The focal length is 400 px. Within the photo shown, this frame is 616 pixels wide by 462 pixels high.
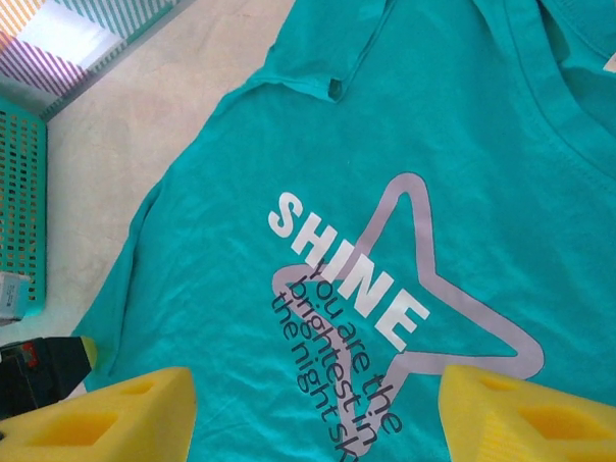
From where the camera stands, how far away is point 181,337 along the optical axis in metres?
0.36

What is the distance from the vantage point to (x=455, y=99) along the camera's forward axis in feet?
0.79

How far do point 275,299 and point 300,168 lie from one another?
0.10 m

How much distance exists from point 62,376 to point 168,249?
0.14 m

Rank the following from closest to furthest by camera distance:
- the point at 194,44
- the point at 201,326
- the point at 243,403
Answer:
1. the point at 243,403
2. the point at 201,326
3. the point at 194,44

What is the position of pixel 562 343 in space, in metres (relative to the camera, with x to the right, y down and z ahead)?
(0.127, 0.056, 0.196)

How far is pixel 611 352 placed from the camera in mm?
185

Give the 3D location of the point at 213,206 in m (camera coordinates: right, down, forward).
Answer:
(-0.084, -0.022, 0.356)

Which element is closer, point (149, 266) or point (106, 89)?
point (149, 266)

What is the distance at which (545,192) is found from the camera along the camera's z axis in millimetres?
208

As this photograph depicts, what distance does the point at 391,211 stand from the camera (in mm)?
258

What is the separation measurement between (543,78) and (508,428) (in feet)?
0.69

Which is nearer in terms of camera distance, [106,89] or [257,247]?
[257,247]

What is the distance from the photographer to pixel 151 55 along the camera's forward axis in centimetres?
44.2

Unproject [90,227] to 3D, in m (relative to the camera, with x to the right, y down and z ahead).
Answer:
(-0.263, -0.004, 0.483)

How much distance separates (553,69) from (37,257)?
0.59 meters

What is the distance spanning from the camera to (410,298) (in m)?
0.24

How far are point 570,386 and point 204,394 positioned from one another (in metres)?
0.27

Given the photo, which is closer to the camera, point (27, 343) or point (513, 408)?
point (513, 408)

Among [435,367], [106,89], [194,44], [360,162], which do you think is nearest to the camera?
[435,367]

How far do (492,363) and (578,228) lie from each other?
0.08m

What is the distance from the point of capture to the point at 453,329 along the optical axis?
0.23 m

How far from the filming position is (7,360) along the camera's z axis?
0.32 meters
